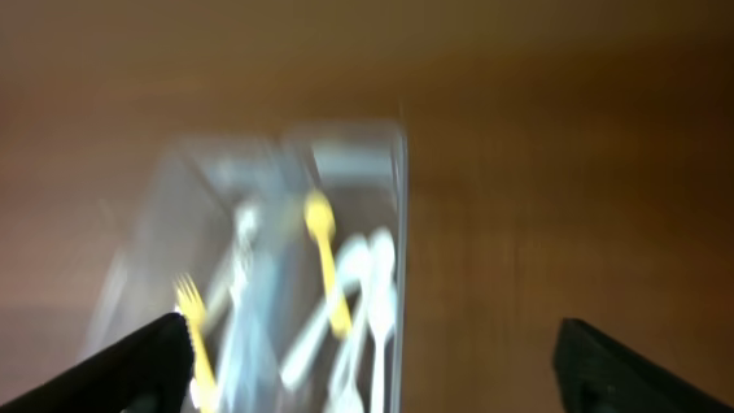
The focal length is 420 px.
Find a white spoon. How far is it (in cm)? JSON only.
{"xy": [354, 253], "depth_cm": 45.6}
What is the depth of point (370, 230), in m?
0.49
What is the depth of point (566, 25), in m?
0.58
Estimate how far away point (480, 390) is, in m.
0.39
